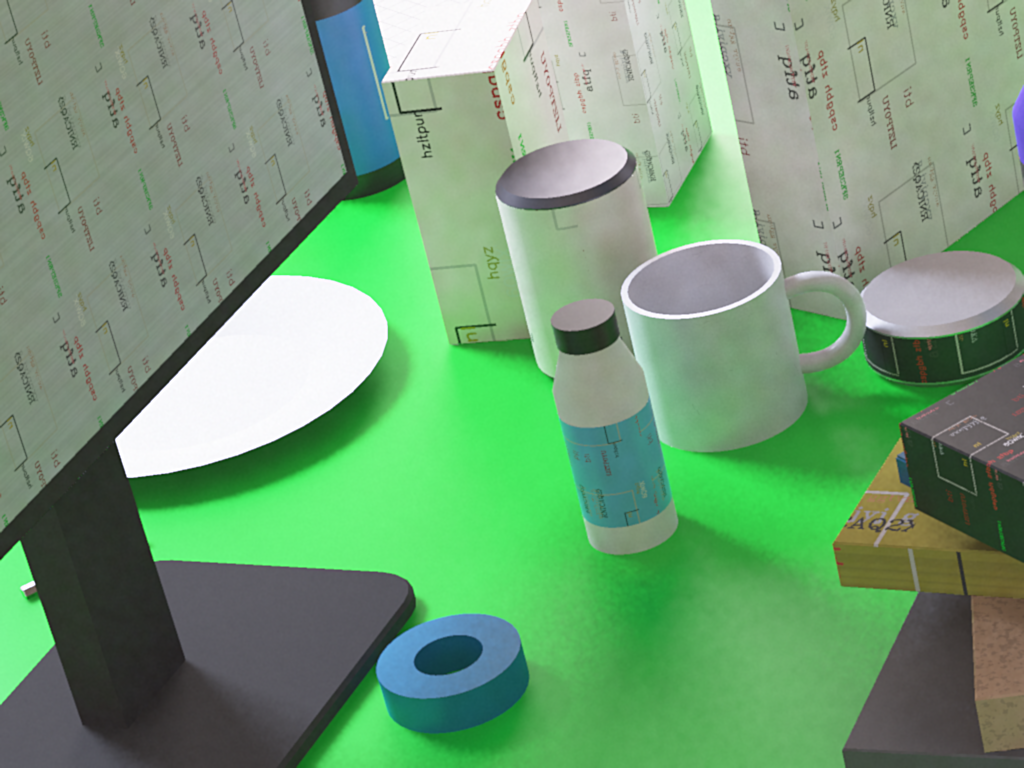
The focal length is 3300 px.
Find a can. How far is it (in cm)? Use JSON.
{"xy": [944, 319], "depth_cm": 161.9}
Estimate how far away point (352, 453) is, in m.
1.706
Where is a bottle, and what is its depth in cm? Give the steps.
Position in the image: (610, 432)
Endpoints: (578, 301), (638, 551)
Size in pixels = sqrt((638 - 578)^2 + (551 - 301)^2) = 257 px
Real size: about 12.4 cm
Depth = focal length * real size / size in pixels = 3300 * 12.4 / 257 = 159.2 cm
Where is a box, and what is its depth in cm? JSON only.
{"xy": [464, 142], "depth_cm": 172.3}
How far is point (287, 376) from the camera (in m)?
1.790
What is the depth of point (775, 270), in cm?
161.4
